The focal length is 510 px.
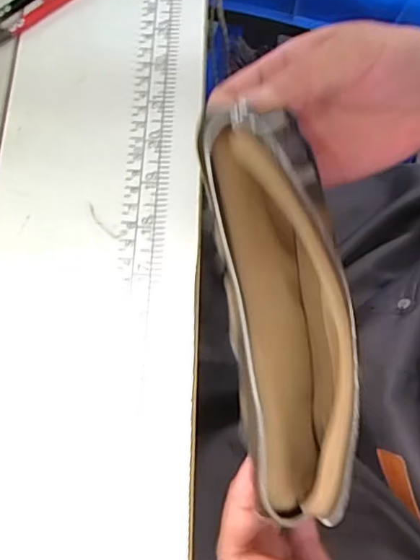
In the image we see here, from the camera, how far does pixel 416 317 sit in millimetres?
346

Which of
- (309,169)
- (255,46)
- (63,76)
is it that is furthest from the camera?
(255,46)

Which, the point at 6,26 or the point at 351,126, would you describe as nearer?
the point at 351,126

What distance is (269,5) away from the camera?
0.600 m

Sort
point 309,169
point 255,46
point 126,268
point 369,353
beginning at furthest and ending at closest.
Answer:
point 255,46 > point 369,353 > point 126,268 > point 309,169

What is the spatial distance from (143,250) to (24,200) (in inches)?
2.75

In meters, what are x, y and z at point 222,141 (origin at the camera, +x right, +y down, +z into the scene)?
(0.005, -0.055, 0.199)

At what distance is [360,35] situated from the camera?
0.235 m

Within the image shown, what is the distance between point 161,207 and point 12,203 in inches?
3.11

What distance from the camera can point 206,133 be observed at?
206 mm

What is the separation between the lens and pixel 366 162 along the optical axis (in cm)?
26.9

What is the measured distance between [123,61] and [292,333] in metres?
0.182

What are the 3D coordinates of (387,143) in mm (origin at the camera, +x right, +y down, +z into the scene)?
(90, -70, 262)

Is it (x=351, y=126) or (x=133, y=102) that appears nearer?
(x=351, y=126)

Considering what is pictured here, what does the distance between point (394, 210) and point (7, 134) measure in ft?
0.959

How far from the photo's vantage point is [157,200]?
10.57 inches

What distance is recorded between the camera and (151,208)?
26.7 centimetres

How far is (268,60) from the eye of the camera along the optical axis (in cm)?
25.3

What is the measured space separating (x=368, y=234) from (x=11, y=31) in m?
0.295

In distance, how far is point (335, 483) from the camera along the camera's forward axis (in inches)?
8.16

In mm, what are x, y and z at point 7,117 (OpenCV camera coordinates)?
(-113, -90, 275)

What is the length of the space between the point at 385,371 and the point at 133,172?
205 mm
